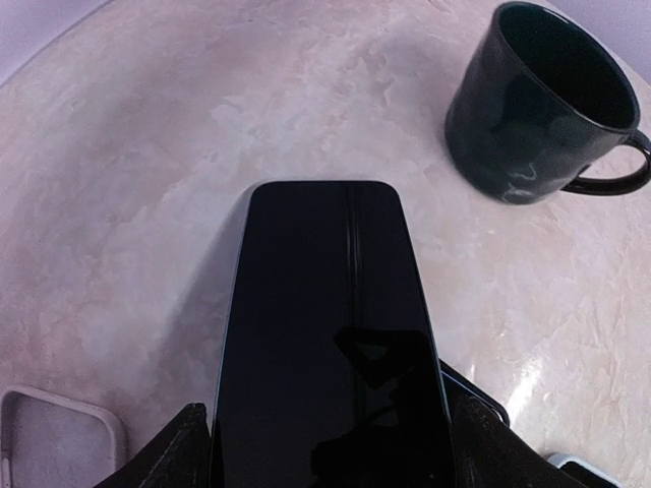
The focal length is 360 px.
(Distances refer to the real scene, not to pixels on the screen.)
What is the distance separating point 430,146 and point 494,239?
6.5cm

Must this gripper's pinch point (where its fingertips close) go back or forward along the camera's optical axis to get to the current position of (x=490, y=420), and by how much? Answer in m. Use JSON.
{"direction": "back", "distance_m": 0.018}

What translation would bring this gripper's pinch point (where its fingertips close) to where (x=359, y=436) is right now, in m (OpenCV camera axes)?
(0.008, 0.003, -0.003)

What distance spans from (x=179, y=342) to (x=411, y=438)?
11.0cm

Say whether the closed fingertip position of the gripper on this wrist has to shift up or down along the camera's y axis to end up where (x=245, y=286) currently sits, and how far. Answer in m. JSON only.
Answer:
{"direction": "up", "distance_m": 0.036}

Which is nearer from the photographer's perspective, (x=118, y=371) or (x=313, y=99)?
(x=118, y=371)

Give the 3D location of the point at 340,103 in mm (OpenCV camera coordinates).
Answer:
(8, -85, 205)

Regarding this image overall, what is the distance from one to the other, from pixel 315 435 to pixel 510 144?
0.480 ft

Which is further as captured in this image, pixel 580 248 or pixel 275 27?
pixel 275 27

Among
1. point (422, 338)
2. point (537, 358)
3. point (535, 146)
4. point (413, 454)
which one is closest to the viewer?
point (413, 454)

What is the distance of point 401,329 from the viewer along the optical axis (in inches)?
4.52

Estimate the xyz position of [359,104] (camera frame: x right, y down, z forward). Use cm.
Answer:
(2.0, -8.5, 20.7)

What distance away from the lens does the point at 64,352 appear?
141mm

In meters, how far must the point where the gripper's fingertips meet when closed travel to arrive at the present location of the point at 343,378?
0.015

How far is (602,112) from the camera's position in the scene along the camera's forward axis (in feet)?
0.478

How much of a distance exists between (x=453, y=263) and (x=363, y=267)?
67mm

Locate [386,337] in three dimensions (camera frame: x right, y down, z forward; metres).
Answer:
(0.019, 0.030, 0.113)

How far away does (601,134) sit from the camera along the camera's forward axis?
0.371ft

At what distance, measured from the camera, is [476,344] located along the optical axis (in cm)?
16.2

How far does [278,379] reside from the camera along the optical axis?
4.15 inches

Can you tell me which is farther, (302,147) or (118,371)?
(302,147)

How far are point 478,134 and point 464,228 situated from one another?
0.051 meters

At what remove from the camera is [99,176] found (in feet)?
0.573

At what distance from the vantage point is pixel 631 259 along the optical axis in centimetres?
19.0

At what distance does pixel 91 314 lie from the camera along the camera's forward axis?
0.149 meters

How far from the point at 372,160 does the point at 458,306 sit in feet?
0.295

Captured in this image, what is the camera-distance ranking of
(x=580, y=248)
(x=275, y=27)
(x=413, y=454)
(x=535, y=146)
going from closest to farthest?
(x=413, y=454) < (x=535, y=146) < (x=580, y=248) < (x=275, y=27)
